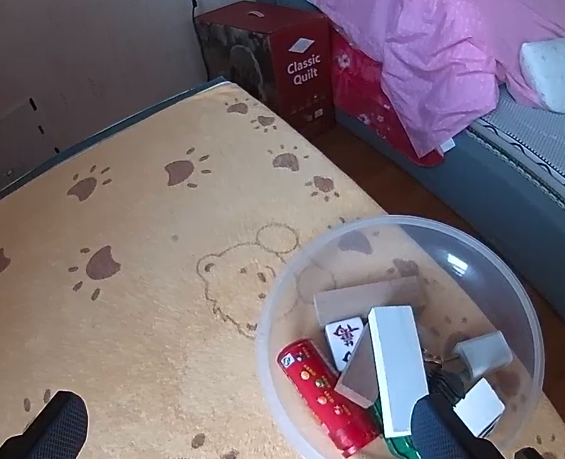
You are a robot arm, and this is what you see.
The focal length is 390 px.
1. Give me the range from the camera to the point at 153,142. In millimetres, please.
490 millimetres
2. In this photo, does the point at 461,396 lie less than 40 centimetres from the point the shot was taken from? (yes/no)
yes
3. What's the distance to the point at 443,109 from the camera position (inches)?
42.4 inches
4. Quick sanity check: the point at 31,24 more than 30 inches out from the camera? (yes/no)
yes
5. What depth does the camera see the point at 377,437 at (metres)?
0.224 metres
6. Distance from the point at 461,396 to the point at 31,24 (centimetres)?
170.2 centimetres
